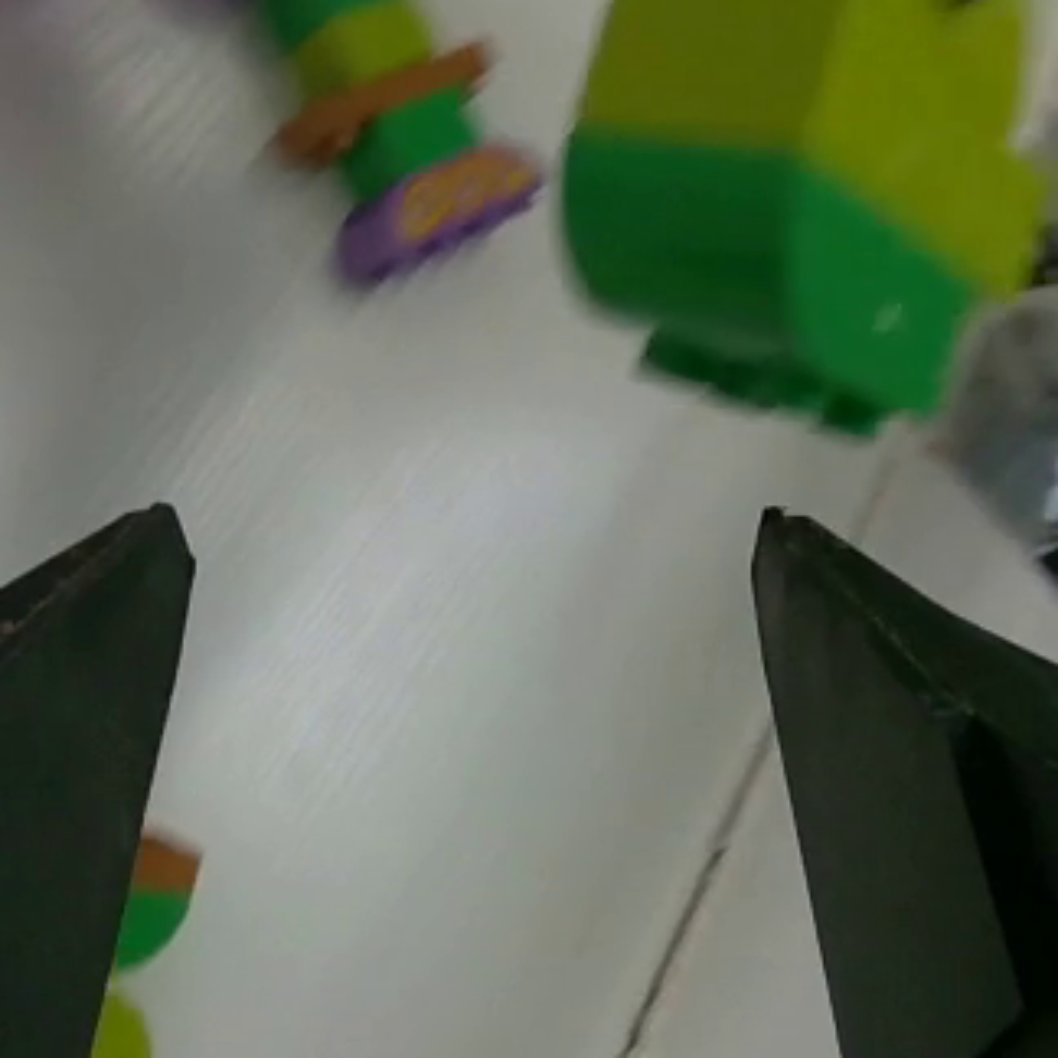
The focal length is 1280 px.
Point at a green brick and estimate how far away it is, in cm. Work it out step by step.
Position in the image: (419, 135)
Edge pixels: (343, 175), (464, 111)
Apparent span = √((464 − 343)² + (175 − 111)²) = 137 px
True span ≈ 4.0 cm
Depth = focal length × true span / apparent span = 1280 × 4.0 / 137 = 37.4 cm
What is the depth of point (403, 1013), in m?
0.349
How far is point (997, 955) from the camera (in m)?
0.077
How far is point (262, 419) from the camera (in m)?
0.356
